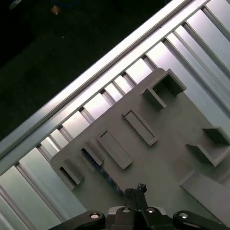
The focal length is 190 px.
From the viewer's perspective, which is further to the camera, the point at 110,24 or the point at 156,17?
the point at 110,24

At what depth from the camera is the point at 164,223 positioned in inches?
3.89

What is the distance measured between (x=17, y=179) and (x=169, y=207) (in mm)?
216

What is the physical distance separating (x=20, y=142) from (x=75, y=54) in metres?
0.908

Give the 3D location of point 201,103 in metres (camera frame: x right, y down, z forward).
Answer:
(0.125, -0.016, 0.270)

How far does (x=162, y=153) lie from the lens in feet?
0.855

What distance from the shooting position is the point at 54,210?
0.263 metres

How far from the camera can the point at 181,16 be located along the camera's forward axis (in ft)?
0.919

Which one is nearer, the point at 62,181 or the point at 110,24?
the point at 62,181

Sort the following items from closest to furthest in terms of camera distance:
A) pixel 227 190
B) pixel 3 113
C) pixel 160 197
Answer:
pixel 227 190
pixel 160 197
pixel 3 113

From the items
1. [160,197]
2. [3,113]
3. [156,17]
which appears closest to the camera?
[160,197]

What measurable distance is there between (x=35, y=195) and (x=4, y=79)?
1015 mm

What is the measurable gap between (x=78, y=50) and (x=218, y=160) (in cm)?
102.2

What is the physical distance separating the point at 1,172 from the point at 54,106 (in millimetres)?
119

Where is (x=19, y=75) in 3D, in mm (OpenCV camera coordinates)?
(-536, -220, 1086)

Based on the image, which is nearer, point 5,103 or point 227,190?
point 227,190

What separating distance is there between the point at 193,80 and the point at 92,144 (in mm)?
172

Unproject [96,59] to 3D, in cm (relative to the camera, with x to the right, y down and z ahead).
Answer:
(-10.7, -31.5, 109.1)

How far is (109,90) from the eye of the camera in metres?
0.274

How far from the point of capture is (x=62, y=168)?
24.4cm

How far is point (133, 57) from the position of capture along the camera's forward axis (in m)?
0.277

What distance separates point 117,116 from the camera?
0.265 m

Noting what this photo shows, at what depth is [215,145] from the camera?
0.254 m
